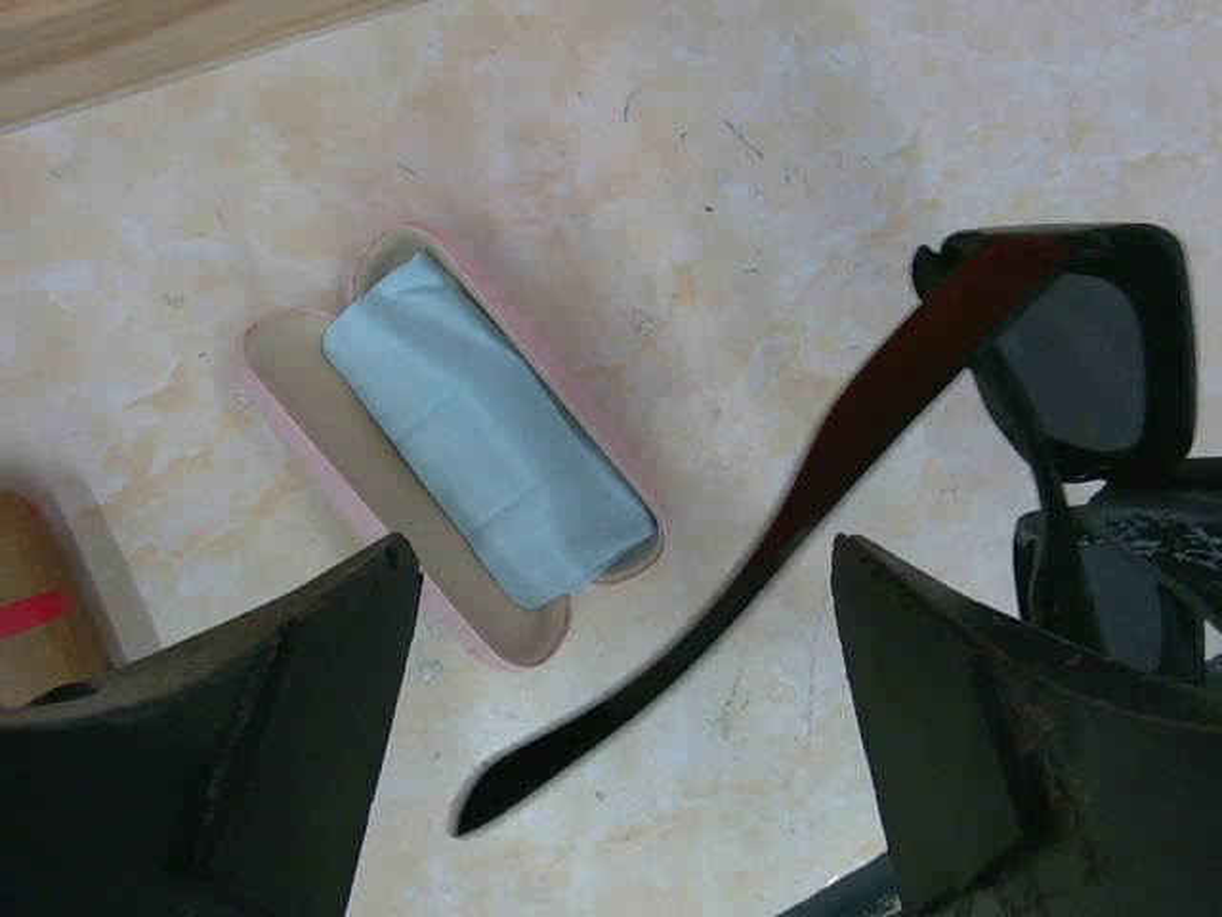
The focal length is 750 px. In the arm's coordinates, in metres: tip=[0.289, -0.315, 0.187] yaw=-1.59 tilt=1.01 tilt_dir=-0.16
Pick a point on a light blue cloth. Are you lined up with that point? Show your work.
Light blue cloth: at (545, 511)
Where the gripper would land if it went straight down: (545, 554)
Error right in the picture ≈ 0.000 m
Error up in the picture ≈ 0.018 m
Picture right, in the arm's axes = (cos(yaw), sin(yaw)) = (cos(-1.59), sin(-1.59)) = (-0.019, -1.000)
Picture up, in the arm's axes = (-sin(yaw), cos(yaw)) = (1.000, -0.019)
Move = error right · picture right + error up · picture up = 0.000 · (-0.019, -1.000) + 0.018 · (1.000, -0.019) = (0.018, 0.000) m
New position = tip + move = (0.289, -0.315) + (0.018, 0.000) = (0.307, -0.315) m
Length of the move = √(0.018² + 0.000²) = 0.018 m
Lined up (within 0.02 m)? 0.018 < 0.02, so yes
